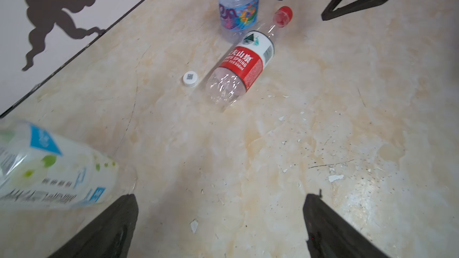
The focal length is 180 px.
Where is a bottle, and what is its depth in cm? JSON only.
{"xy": [233, 77], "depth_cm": 27.7}
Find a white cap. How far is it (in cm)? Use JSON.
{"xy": [191, 76], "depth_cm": 34.8}
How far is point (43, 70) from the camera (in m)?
0.427
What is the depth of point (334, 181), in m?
0.248
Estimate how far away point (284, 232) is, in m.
0.229
